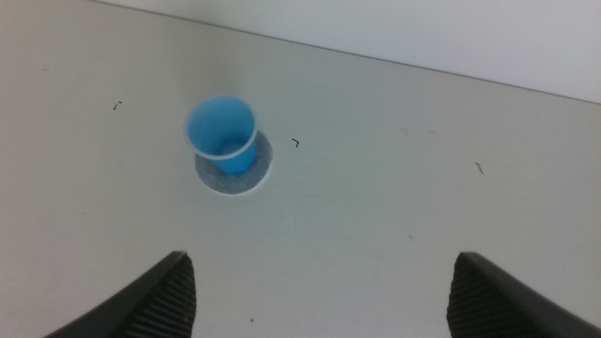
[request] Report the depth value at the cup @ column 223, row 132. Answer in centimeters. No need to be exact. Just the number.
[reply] 48
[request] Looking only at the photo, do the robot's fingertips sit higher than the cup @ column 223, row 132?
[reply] no
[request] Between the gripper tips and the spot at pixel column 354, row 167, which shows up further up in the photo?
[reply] the spot at pixel column 354, row 167
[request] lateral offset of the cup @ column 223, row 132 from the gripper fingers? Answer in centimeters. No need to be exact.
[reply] left by 10
